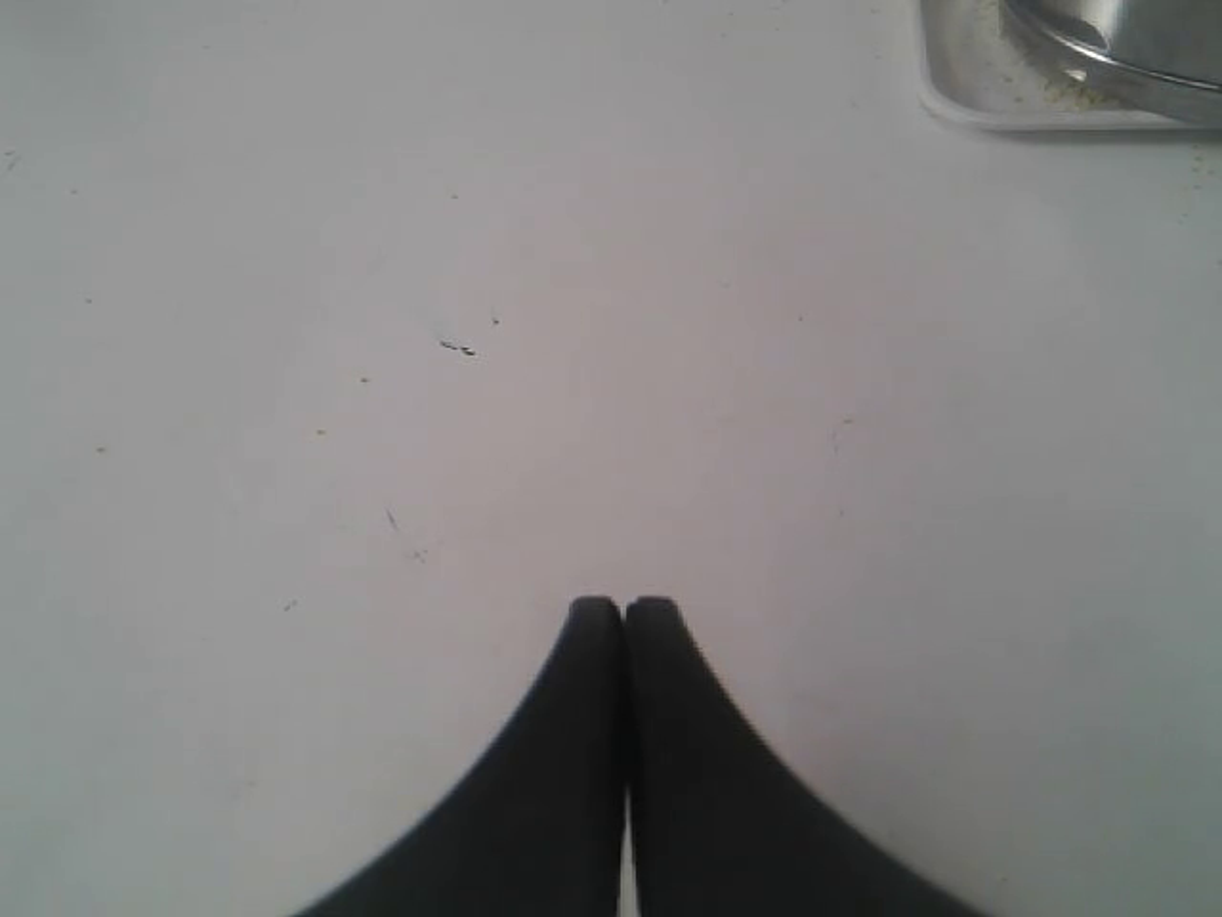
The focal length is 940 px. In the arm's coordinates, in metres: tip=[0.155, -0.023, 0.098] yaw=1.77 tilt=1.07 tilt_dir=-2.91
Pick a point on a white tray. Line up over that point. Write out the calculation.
White tray: pixel (978, 81)
Where the gripper would land: (645, 899)
Gap right in the picture ≈ 0.143 m
Gap up in the picture ≈ 0.303 m
Picture right, in the arm's axes = (cos(yaw), sin(yaw)) = (cos(1.77), sin(1.77)) = (-0.198, 0.980)
Picture up, in the arm's axes = (-sin(yaw), cos(yaw)) = (-0.980, -0.198)
Move = gap right * picture right + gap up * picture up = 0.143 * (-0.198, 0.980) + 0.303 * (-0.980, -0.198) = (-0.325, 0.080) m
Goal = tip + move = (0.155, -0.023) + (-0.325, 0.080) = (-0.170, 0.057) m
Length of the move = sqrt((-0.325)^2 + 0.080^2) = 0.335 m
Lined up before moving (within 0.02 m)? 0.335 >= 0.02, so no
